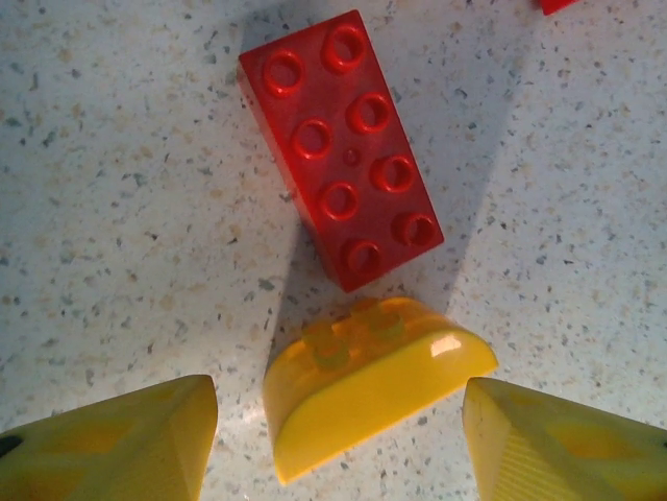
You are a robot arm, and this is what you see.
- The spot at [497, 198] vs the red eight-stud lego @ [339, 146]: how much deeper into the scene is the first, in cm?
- 3.7 cm
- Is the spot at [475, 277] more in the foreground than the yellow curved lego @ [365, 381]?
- No
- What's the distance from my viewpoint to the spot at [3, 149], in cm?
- 9.9 cm
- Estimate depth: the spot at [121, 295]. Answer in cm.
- 11.0 cm
